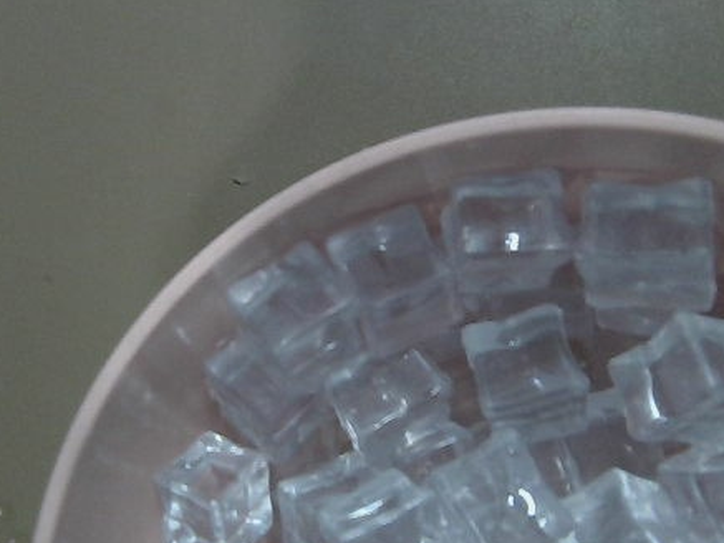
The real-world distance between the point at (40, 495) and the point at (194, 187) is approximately 112 mm.
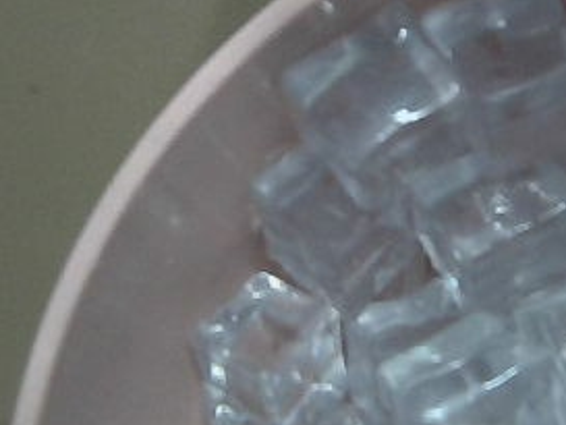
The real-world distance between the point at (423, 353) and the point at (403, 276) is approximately 13 mm.
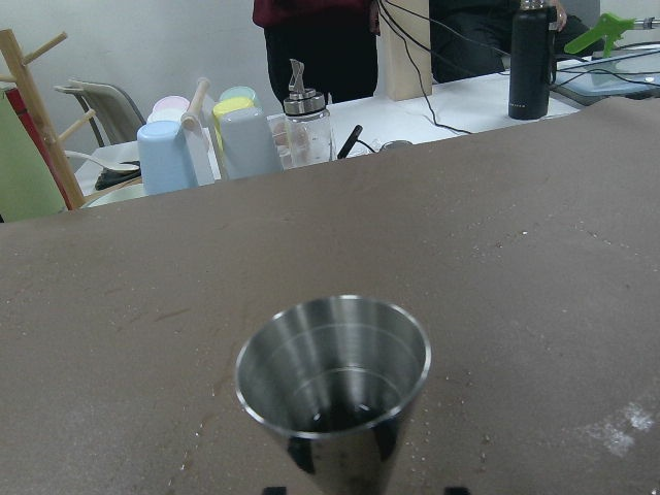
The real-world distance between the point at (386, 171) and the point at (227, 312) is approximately 253 mm.
